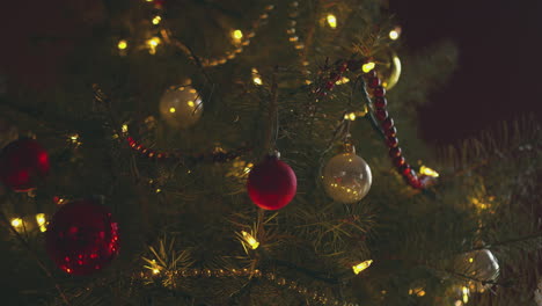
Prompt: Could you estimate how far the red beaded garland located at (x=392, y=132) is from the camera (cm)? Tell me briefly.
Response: Around 87.9 centimeters.

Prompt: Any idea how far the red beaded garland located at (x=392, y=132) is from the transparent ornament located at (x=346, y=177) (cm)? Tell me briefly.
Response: Best guess: 14.7 centimeters.

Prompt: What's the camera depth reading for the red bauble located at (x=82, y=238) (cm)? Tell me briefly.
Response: About 69.4 centimeters.

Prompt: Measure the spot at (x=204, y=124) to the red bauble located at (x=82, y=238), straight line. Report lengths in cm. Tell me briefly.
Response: 31.4 centimeters

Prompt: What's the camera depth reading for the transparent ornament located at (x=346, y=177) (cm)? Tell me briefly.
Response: Estimated at 76.5 centimeters.

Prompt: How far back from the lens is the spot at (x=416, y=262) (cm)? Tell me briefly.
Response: Estimated at 83.2 centimeters.

